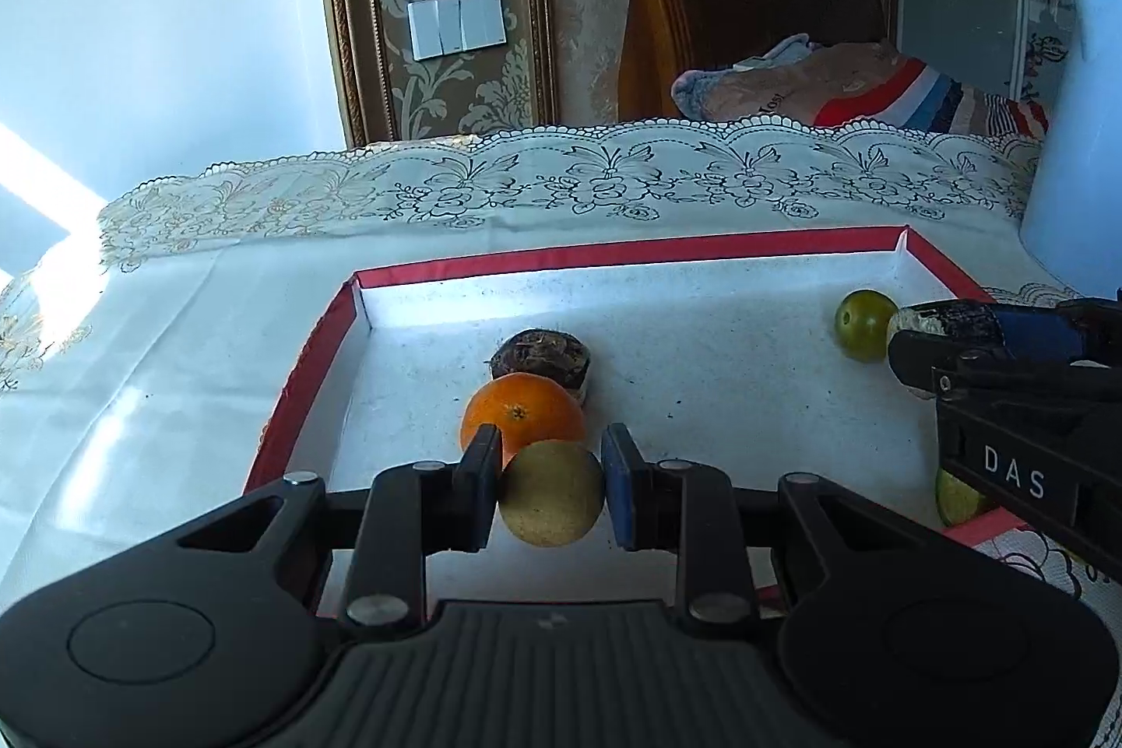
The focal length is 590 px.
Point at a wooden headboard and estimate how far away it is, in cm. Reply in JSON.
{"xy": [736, 7], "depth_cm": 122.1}
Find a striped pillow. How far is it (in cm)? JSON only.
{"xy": [869, 89], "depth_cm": 119.9}
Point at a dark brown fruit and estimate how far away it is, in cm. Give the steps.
Location: (543, 357)
Opposite edges: (499, 347), (588, 371)
Apparent span = sqrt((588 - 499)**2 + (371 - 347)**2) = 92 px
Real span ~ 4.0 cm
Depth = focal length * real span / apparent span = 590 * 4.0 / 92 = 25.7 cm
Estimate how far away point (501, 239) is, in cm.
37.3
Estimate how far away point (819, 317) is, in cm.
27.9
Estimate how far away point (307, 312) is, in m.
0.316
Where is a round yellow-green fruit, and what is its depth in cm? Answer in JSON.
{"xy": [551, 493], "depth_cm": 12.4}
